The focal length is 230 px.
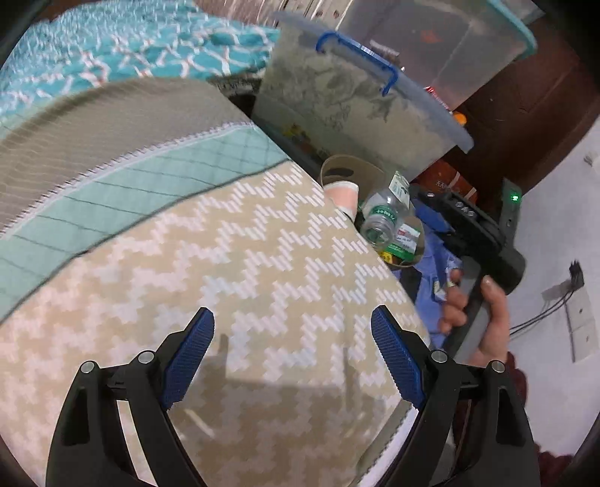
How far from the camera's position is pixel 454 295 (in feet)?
0.642

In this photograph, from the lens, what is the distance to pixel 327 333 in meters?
0.177

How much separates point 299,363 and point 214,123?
28.9 centimetres

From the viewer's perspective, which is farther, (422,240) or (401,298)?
(422,240)

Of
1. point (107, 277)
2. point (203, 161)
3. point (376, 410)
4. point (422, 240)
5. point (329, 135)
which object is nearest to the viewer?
point (107, 277)

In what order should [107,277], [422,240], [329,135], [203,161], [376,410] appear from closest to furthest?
[107,277] → [376,410] → [203,161] → [422,240] → [329,135]

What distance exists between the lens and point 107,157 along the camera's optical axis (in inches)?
6.56

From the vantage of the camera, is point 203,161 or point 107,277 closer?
point 107,277

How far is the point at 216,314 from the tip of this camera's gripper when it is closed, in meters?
0.057

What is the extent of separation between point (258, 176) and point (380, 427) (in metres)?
0.275

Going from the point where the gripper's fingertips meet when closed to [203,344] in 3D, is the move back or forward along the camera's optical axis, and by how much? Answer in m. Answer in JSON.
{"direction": "back", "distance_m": 0.033}

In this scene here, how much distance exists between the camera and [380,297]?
0.712 ft

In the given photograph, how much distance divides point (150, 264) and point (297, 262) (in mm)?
122

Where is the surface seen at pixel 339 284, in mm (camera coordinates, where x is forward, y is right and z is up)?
(205, 42, -30)

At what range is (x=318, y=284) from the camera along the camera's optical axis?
196mm

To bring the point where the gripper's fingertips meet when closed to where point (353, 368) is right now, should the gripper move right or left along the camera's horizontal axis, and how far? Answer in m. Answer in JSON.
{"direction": "right", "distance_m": 0.051}

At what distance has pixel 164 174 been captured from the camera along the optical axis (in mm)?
187

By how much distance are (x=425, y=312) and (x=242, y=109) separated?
733mm

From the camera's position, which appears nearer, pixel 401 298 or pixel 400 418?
pixel 400 418

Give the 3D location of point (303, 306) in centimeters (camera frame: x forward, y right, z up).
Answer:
(18.1, 0.8, -4.5)

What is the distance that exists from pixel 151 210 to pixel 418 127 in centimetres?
39.6

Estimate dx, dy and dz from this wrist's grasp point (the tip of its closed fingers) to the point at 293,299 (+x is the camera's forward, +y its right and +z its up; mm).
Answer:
(50, 0, -4)

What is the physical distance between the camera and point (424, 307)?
0.563 meters

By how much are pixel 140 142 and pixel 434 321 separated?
2.482 feet

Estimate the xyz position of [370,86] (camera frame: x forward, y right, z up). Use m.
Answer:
(0.298, 0.130, 0.278)

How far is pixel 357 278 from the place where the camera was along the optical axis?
0.217m

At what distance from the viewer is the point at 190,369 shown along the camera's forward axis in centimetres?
8.0
